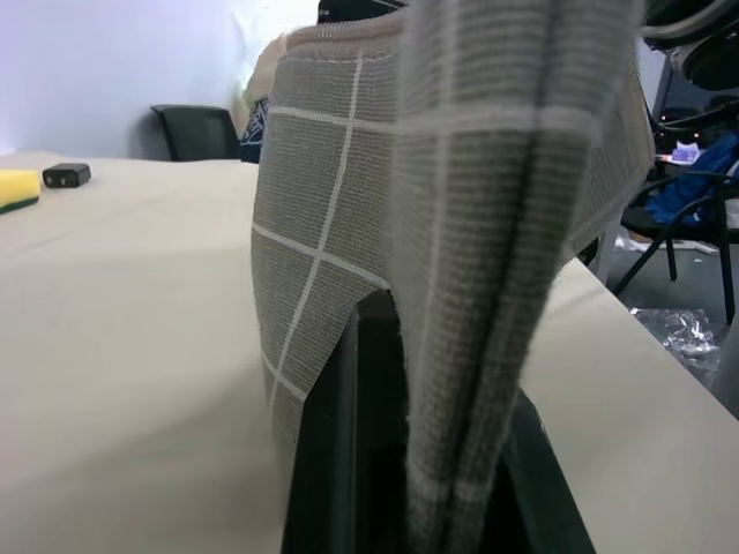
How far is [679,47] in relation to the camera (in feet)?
0.87

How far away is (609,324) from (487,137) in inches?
10.27

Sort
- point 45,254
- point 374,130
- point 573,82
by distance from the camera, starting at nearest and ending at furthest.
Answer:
point 573,82 < point 374,130 < point 45,254

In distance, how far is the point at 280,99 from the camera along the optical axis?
120 millimetres

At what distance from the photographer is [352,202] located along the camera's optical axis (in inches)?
4.02

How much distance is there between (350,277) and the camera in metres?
0.10

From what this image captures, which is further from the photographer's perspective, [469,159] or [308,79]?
[308,79]

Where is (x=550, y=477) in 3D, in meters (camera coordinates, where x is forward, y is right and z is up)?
(0.062, 0.025, -0.027)

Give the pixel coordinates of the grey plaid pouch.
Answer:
(450,218)

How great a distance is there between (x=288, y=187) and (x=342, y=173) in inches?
0.66

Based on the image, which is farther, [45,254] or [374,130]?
[45,254]

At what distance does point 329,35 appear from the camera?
0.359 feet

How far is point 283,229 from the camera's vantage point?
11.3 cm

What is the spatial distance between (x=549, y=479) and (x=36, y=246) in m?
0.39

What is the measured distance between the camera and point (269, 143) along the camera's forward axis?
0.398 feet

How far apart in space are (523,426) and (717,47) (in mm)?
295

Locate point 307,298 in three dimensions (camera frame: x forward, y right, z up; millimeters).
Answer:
(106, -14, -5)

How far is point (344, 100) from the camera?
106 mm
